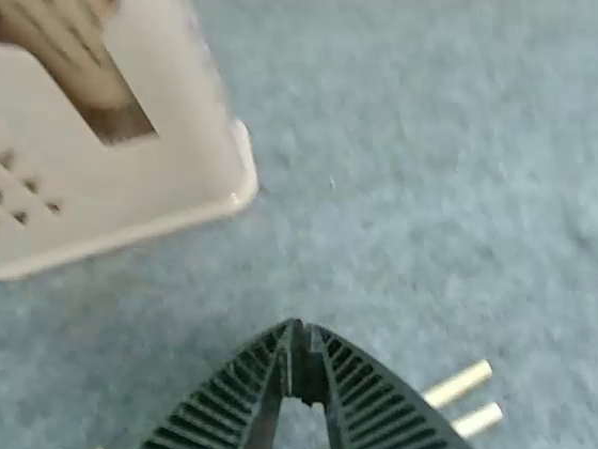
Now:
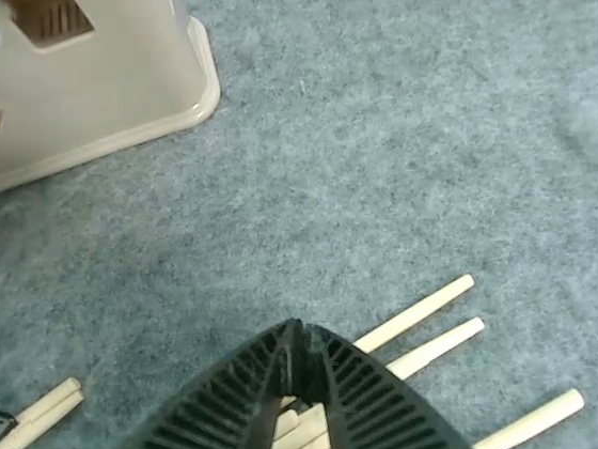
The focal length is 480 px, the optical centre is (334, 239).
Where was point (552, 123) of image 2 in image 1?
[563, 222]
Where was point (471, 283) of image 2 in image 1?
[488, 370]
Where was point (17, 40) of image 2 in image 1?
[89, 139]
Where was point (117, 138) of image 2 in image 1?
[163, 222]
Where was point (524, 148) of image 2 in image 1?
[538, 244]
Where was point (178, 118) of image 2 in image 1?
[218, 204]
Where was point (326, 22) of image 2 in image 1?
[355, 127]
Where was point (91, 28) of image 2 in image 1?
[154, 133]
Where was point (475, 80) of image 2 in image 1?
[491, 181]
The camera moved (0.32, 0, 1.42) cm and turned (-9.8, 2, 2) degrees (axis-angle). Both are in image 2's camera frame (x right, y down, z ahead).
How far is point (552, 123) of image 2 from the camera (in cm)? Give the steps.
In image 1: (563, 222)
Lens distortion: small
With the camera's turn undone = (563, 222) rotated by (9.8, -2, -2) degrees = (545, 132)
Disparity in y = 132 - 123 = 9 px, too small to triangulate
Estimated depth ≈ 19.4 cm
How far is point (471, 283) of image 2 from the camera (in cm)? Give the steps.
In image 1: (488, 370)
Lens distortion: small
With the camera's turn undone = (488, 370) rotated by (9.8, -2, -2) degrees = (468, 279)
Disparity in y = 279 - 283 = -4 px, too small to triangulate
Estimated depth ≈ 16.7 cm
